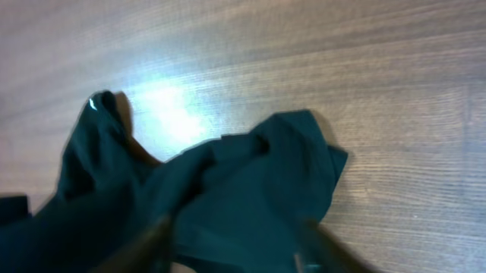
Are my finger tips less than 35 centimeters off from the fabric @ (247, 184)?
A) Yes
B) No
A
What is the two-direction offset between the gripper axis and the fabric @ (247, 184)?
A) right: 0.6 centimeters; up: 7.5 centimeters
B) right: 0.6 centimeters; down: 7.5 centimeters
B
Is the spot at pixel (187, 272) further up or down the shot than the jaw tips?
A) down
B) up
A
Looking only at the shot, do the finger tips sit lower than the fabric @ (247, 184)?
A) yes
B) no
A
